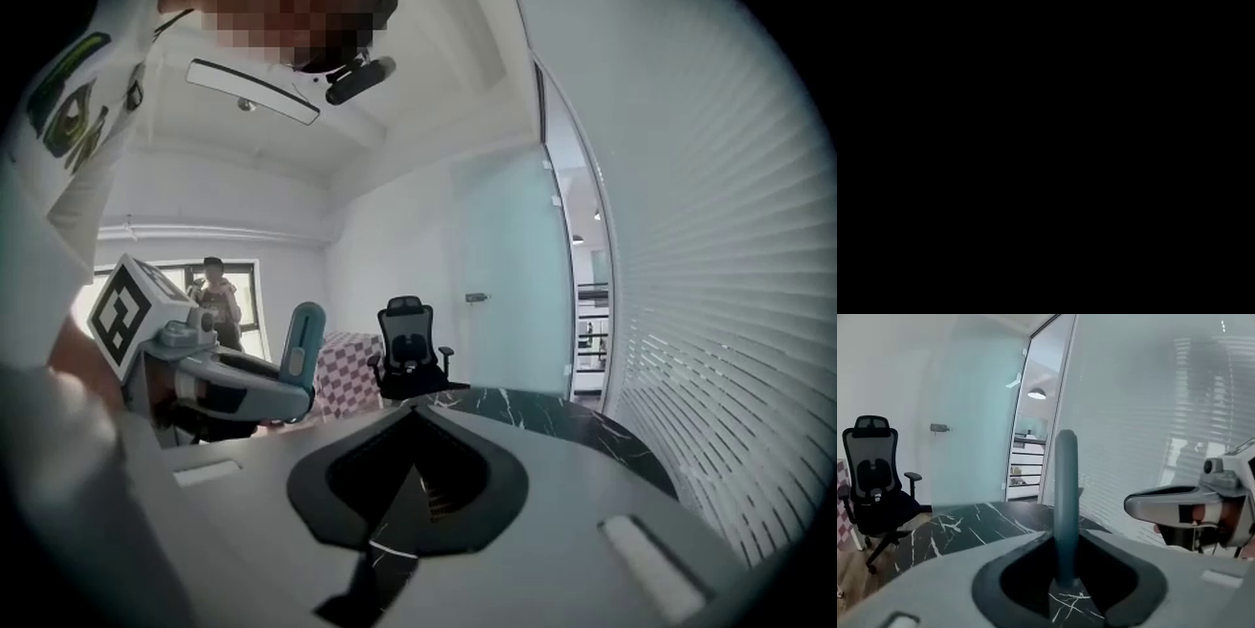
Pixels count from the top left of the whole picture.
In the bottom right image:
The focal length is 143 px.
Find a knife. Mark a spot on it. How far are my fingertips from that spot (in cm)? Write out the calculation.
Where the fingertips would meet: pixel (1076, 529), depth ≈ 11.0 cm
Knife: pixel (1064, 488), depth ≈ 9.5 cm
Forward = object depth - fingertip depth = 9.5 - 11.0 = -1.5 cm
Right of the fingertips ≈ -0.9 cm
Down from the fingertips ≈ -3.6 cm
Straight-line distance = √(forward² + right² + down²) = √((-1.5)² + (-0.9)² + (-3.6)²) = 4.0 cm
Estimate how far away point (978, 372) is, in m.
1.274
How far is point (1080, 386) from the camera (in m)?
0.818
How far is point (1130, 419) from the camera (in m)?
0.594
